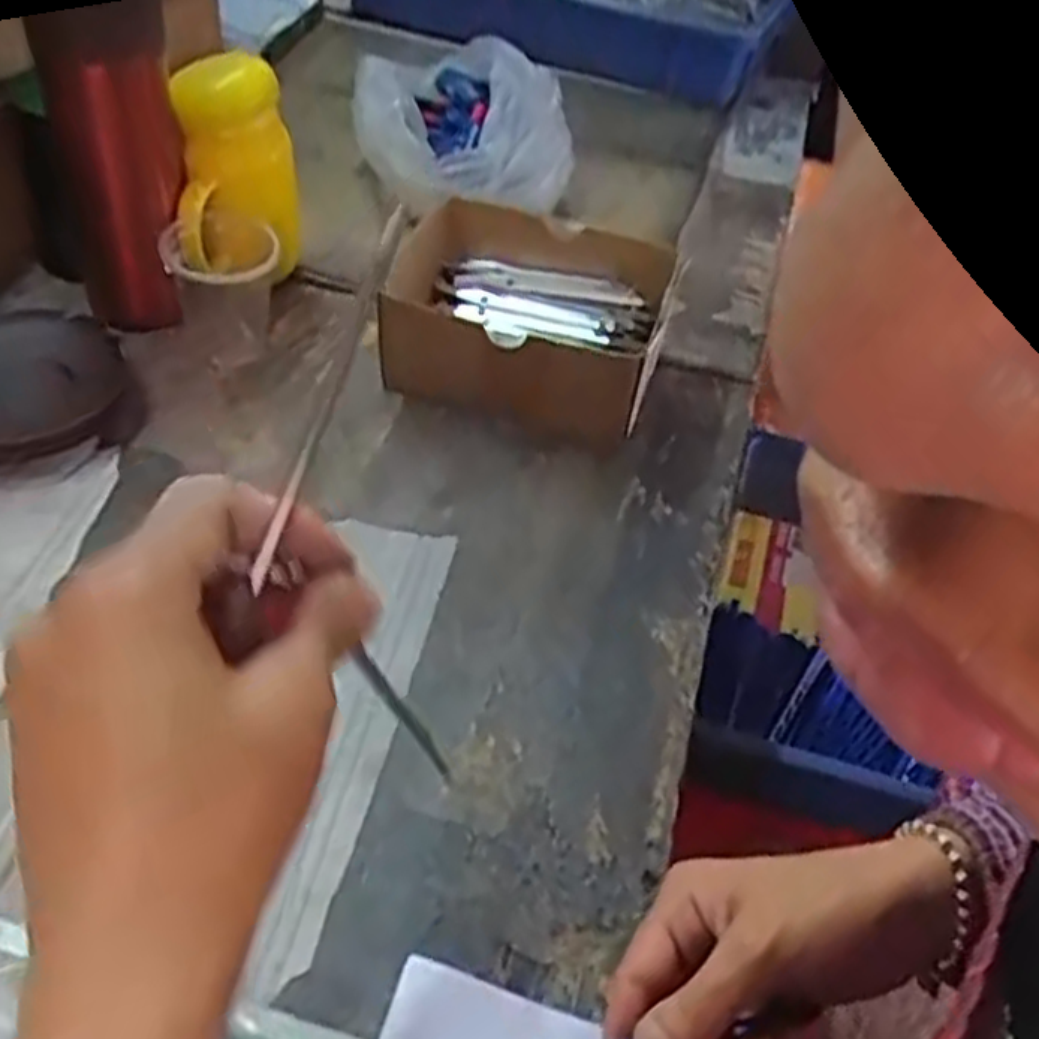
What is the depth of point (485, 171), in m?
0.785
